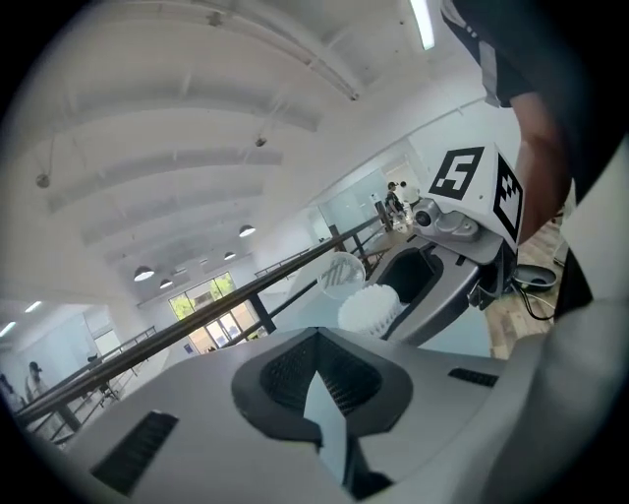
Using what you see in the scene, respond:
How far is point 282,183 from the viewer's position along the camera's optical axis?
434.2 cm

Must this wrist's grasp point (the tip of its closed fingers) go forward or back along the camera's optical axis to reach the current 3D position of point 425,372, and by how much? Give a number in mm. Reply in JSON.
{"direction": "back", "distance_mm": 65}

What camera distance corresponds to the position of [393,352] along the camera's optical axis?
0.209ft

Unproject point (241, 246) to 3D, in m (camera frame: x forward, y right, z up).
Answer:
(6.811, -3.550, 0.258)

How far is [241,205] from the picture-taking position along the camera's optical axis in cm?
494.2

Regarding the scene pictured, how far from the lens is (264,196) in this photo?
4.965m

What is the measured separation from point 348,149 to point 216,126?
9.218 feet

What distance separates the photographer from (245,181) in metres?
4.061

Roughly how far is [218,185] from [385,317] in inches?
189.79

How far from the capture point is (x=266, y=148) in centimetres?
328.0

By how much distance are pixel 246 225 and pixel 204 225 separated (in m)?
1.963

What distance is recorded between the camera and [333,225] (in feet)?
13.651

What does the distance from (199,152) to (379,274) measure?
393.5cm

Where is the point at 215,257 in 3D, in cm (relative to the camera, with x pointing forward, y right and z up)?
(600.4, -444.6, -25.0)

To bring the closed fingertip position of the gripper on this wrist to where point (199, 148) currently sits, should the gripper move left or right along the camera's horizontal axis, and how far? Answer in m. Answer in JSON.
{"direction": "left", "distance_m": 2.372}

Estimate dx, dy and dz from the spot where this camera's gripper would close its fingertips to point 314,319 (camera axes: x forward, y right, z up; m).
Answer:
(0.573, -0.005, -0.274)

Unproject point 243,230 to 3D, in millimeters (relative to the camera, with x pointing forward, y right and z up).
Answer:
(4321, -2195, 651)

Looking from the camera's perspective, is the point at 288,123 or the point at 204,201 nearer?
the point at 288,123

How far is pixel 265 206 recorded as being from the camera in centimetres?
512.6

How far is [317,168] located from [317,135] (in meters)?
0.875

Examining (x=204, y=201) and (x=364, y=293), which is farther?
(x=204, y=201)

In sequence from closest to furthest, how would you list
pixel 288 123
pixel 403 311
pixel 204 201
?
pixel 403 311, pixel 288 123, pixel 204 201

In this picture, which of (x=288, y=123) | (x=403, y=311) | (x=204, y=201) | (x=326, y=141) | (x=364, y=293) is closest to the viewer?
(x=403, y=311)

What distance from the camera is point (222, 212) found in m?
4.676

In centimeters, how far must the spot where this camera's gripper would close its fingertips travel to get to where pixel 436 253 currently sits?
11.8

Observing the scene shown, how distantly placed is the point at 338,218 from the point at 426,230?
5.753 meters

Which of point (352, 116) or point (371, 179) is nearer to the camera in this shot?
point (352, 116)
